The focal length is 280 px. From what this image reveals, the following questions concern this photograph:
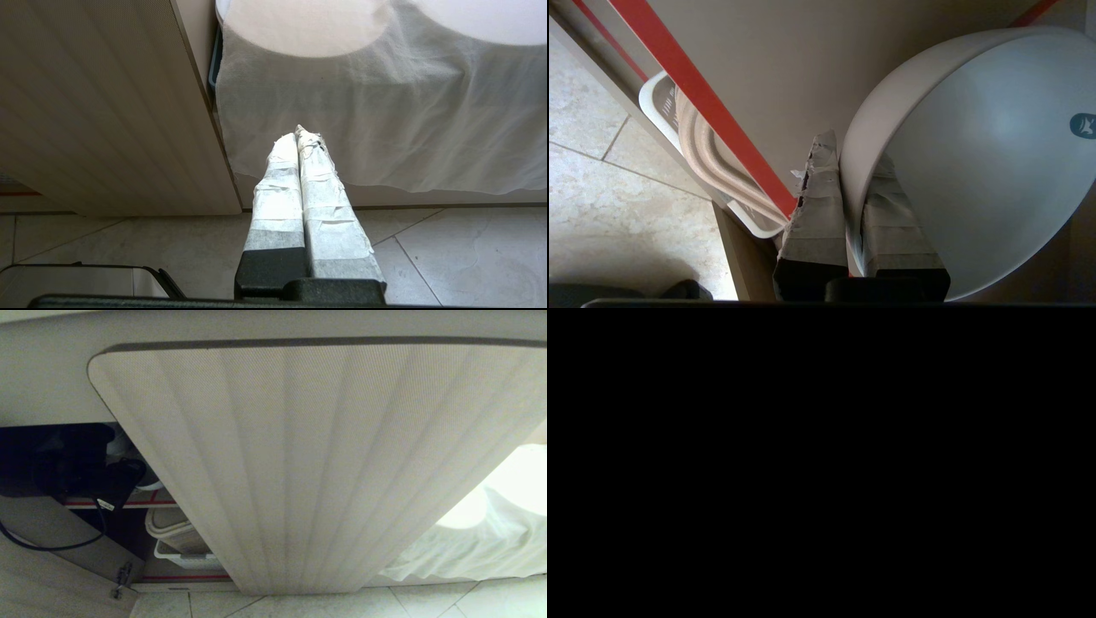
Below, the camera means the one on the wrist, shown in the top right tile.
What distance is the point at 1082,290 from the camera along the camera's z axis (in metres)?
0.339

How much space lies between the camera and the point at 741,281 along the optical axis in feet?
1.440

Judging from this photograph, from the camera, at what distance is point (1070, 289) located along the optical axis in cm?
34.9

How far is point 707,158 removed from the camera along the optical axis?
206mm
